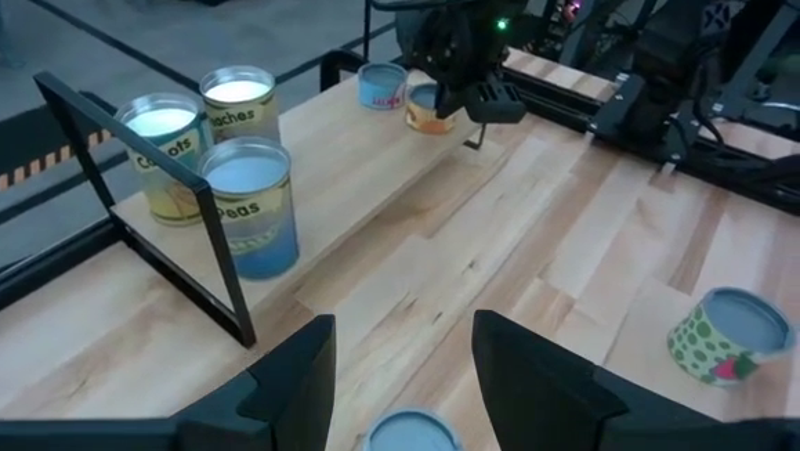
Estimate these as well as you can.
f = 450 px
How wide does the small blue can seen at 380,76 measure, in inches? 2.3 in
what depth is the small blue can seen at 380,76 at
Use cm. 58.0 cm
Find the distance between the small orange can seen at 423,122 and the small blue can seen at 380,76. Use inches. 3.8 in
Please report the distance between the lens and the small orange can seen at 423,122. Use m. 0.539 m
